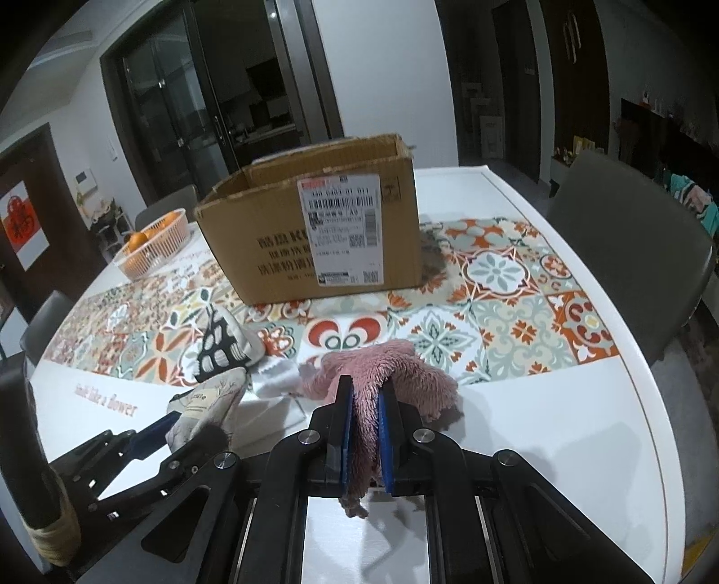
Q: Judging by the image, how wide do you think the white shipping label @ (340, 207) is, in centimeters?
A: 7.3
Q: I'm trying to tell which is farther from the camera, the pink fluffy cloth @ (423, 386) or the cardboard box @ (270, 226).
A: cardboard box
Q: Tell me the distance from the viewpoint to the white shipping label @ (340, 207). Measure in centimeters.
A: 24.4
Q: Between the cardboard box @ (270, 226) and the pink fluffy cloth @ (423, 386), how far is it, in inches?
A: 8.3
